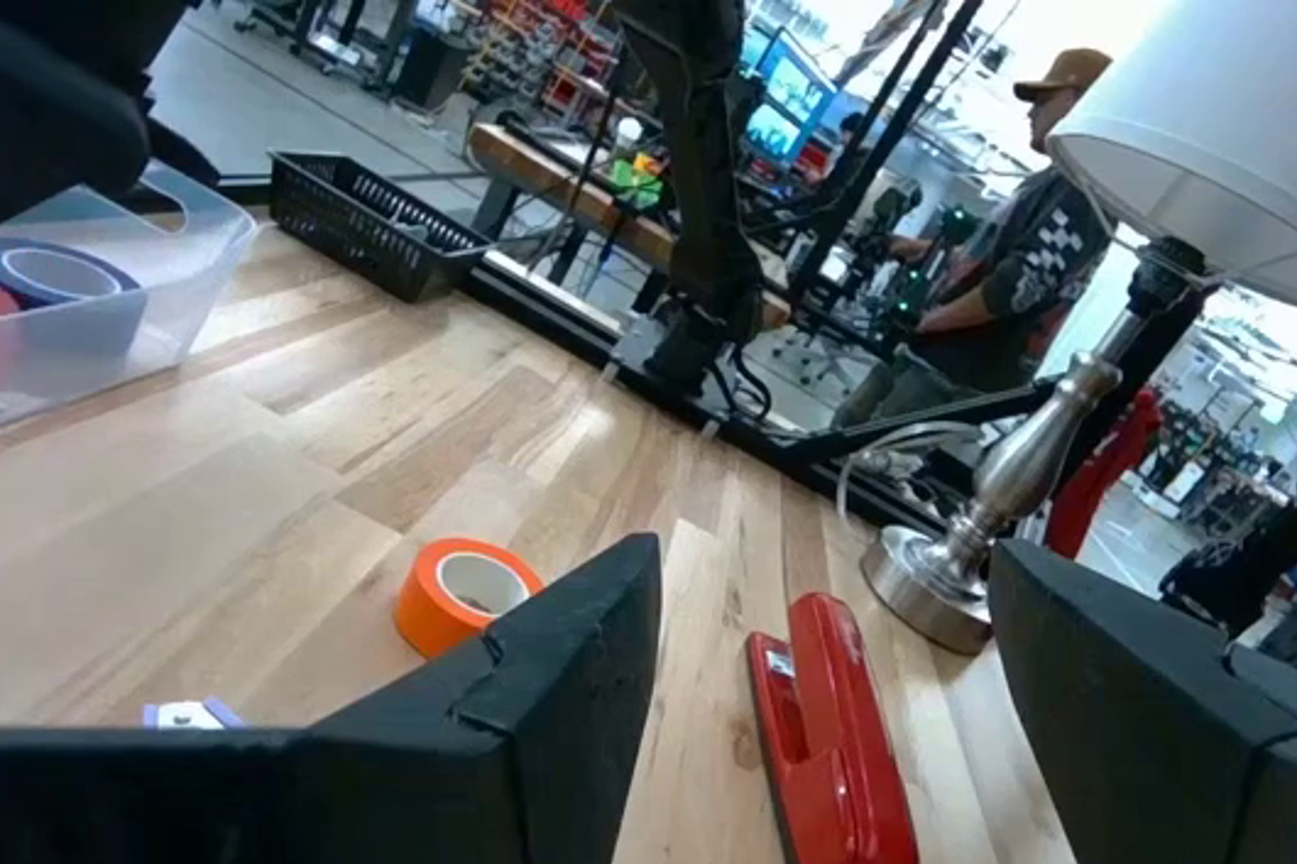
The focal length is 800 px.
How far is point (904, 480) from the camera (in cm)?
90.3
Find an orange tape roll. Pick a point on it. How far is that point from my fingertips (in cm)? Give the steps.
Where the fingertips would meet: pixel (830, 586), depth ≈ 11.0 cm
Orange tape roll: pixel (471, 583), depth ≈ 36.5 cm
Ahead = object depth - fingertip depth = 36.5 - 11.0 = 25.5 cm
Right of the fingertips ≈ -14.2 cm
Down from the fingertips ≈ 4.4 cm
Straight-line distance = sqrt(ahead^2 + right^2 + down^2) = sqrt(25.5^2 + (-14.2)^2 + 4.4^2) = 29.5 cm
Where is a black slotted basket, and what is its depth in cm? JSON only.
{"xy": [341, 206], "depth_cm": 60.7}
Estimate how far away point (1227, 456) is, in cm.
422.1
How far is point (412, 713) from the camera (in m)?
0.061
